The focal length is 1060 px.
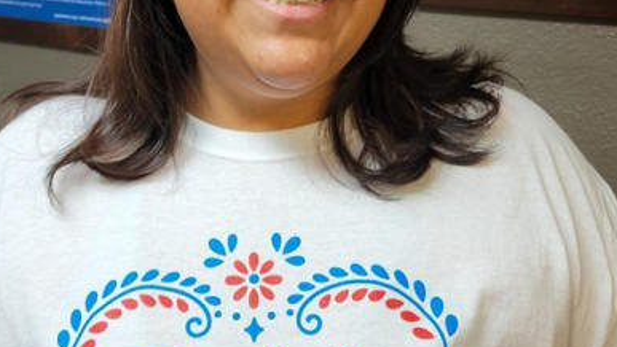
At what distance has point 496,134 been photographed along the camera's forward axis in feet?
2.21

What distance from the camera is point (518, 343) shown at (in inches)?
24.6

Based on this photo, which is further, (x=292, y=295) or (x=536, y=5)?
(x=536, y=5)

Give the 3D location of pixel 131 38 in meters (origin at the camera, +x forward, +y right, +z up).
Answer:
(0.68, -0.11, 0.09)

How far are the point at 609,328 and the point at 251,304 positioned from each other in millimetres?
215

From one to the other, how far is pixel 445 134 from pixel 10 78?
35 cm

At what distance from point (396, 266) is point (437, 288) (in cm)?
3

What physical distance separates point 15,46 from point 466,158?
373mm

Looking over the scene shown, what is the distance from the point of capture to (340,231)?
0.64 metres

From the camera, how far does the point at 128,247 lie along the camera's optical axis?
25.1 inches

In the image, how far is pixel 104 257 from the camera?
0.64 m

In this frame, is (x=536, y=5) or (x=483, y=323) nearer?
(x=483, y=323)

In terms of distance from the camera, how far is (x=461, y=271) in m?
0.63

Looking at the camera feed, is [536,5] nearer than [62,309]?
No

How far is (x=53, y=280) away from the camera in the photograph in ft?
2.07

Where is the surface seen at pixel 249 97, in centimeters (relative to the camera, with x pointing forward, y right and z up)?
(67, -4, 5)

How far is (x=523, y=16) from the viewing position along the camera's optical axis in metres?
0.75

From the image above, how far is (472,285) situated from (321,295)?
0.09 m

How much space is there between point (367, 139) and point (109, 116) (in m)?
0.17

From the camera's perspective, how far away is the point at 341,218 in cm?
64

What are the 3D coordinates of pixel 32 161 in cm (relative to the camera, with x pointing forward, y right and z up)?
(68, -18, 1)
